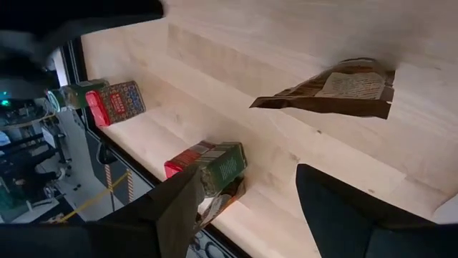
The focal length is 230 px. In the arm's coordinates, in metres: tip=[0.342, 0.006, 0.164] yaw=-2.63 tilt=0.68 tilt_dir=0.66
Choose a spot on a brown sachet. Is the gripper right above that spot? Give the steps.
Brown sachet: at (351, 90)
Where the gripper would land: (348, 92)
Offset right in the image ≈ 0.017 m
Offset up in the image ≈ 0.022 m
Image right, in the arm's axes = (cos(yaw), sin(yaw)) = (cos(-2.63), sin(-2.63)) = (-0.872, -0.490)
Image up, in the arm's axes = (-sin(yaw), cos(yaw)) = (0.490, -0.872)
Move = offset right × image right + offset up × image up = 0.017 × (-0.872, -0.490) + 0.022 × (0.490, -0.872) = (-0.004, -0.028) m
New position = tip + move = (0.342, 0.006) + (-0.004, -0.028) = (0.338, -0.022) m
Length of the move = √((-0.004)² + (-0.028)²) = 0.028 m
Lined up (within 0.02 m)? 0.028 ≥ 0.02, so no
